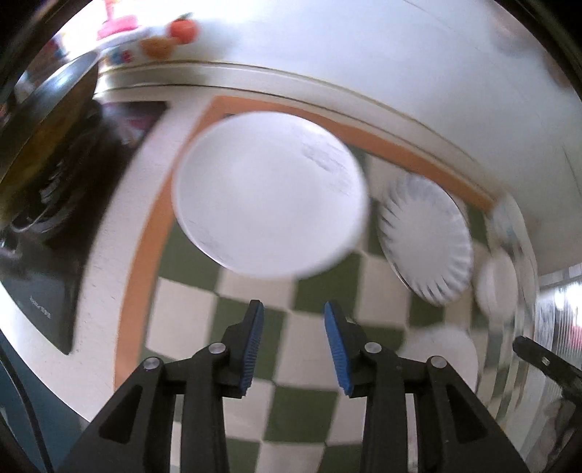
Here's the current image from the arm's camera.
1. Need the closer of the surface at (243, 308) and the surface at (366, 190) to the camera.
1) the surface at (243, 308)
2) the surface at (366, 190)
1
